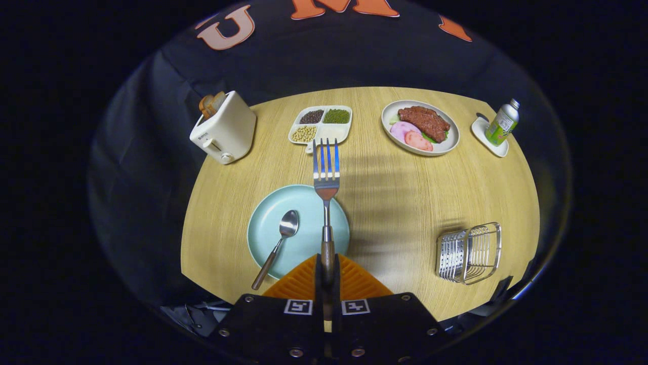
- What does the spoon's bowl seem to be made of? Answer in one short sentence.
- It seems to be made of shiny metal.
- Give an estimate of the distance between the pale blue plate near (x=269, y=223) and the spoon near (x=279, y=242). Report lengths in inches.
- 2.3 inches
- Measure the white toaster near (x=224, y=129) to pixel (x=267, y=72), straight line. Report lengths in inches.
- 17.2 inches
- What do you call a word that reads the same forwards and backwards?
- A palindrome
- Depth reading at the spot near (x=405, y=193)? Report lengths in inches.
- 12.0 inches
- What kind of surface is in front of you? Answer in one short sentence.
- It is a tabletop with a light wood grain.
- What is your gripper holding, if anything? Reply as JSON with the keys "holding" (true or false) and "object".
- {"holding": true, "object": "fork"}
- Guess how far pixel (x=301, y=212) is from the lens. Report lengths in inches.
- 13.0 inches
